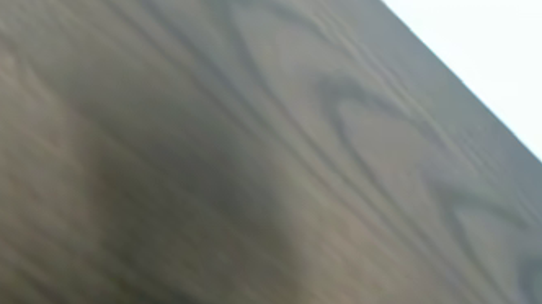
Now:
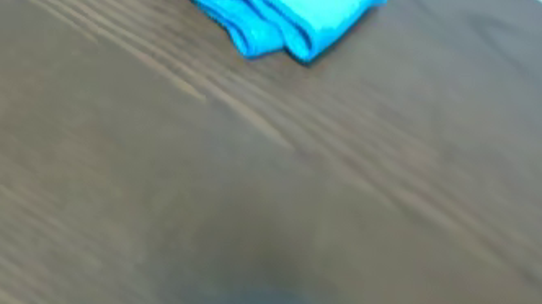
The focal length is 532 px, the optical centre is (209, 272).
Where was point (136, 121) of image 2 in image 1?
out of view
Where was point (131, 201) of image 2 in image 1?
out of view
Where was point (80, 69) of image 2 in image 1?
out of view
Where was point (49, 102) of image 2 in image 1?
out of view
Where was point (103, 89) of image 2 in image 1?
out of view
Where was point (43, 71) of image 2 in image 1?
out of view
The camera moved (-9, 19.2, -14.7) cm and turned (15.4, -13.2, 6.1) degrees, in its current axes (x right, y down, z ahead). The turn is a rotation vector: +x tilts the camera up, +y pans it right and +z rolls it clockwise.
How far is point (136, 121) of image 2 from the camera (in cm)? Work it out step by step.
Match in image 1: out of view, so can't triangulate
Estimated depth ≈ 30.2 cm
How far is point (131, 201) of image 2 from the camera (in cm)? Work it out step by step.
Match in image 1: out of view, so can't triangulate
Estimated depth ≈ 27.7 cm
